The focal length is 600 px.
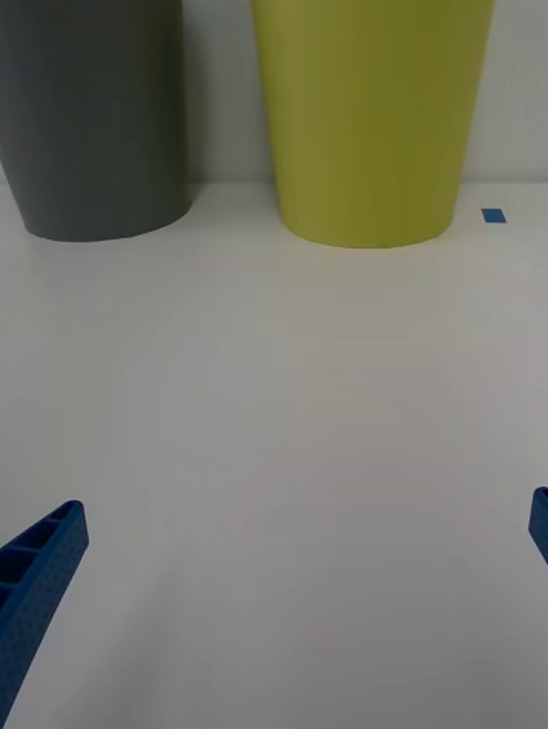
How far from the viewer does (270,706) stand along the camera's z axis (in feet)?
0.64

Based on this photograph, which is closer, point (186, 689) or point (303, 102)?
point (186, 689)

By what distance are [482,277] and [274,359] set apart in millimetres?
184

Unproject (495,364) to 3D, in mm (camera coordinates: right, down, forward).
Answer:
(129, 0, 343)

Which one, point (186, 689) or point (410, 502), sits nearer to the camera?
point (186, 689)

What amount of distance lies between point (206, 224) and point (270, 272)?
0.12 metres

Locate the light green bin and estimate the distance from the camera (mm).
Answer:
(373, 75), 405 mm

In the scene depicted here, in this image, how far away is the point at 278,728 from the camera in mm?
190

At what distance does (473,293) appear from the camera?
416mm

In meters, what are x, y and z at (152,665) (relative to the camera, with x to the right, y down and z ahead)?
(-0.041, 0.102, 0.210)

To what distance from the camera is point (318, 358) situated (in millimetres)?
360

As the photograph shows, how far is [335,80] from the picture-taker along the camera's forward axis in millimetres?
412

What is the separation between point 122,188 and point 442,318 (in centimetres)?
29.4

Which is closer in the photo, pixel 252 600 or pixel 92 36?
pixel 252 600

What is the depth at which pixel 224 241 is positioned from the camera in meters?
0.52

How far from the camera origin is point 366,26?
384 mm

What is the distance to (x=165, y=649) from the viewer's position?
0.21m

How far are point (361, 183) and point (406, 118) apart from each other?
0.188 feet

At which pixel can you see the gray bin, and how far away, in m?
(89, 75), 0.451 m
